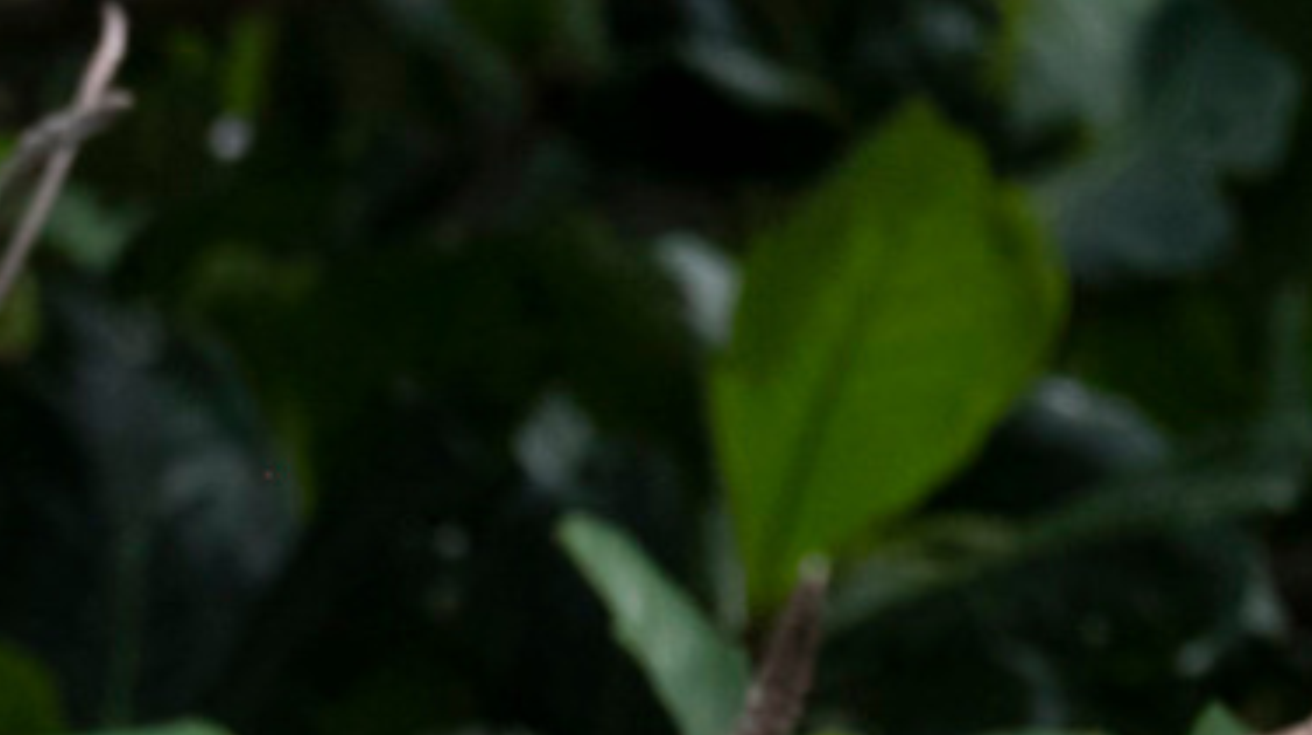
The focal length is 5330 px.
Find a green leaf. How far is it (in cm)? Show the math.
Position in the image: (876, 344)
Opposite edges: (746, 586), (981, 152)
Size in the image = sqrt((981 - 746)^2 + (586 - 152)^2) = 494 px
True size ≈ 20.0 cm
Distance = focal length * true size / size in the image = 5330 * 20.0 / 494 = 215.8 cm
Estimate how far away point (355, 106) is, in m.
2.829
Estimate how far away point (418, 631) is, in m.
2.483
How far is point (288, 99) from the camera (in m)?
2.879
